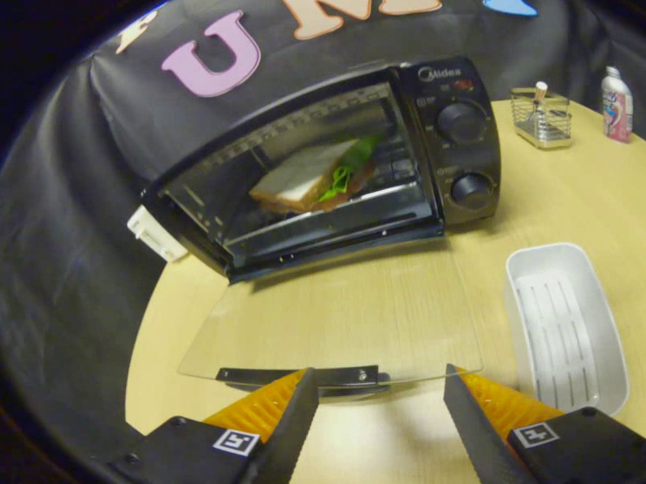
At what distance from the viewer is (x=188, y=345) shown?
0.34 metres

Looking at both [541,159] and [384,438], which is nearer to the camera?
[384,438]

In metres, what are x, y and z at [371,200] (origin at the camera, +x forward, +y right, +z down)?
(0.257, 0.046, -0.047)

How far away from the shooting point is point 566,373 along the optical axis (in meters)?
0.11

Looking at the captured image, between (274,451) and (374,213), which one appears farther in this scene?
(374,213)

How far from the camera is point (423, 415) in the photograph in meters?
0.15

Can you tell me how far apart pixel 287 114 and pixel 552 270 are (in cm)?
26.6

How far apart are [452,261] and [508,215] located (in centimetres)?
9.9

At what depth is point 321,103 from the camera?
0.17 metres

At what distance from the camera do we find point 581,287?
13.5 centimetres

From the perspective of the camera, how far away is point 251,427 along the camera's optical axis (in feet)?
0.25

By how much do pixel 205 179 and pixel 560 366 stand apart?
41.1 cm

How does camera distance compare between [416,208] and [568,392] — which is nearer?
[568,392]

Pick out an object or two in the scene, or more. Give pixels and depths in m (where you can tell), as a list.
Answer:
- dark handle (349, 377)
- white ribbed tray (564, 326): 0.135 m
- wire rack (542, 118)
- white plug block (156, 234): 0.516 m
- black toaster oven (453, 143): 0.173 m
- small bottle (617, 105)

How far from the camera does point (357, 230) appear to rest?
10.77 inches

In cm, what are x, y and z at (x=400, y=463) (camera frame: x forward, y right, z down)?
(12.7, 4.6, 19.1)

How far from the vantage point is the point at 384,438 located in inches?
5.85

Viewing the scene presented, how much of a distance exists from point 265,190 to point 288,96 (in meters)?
0.13
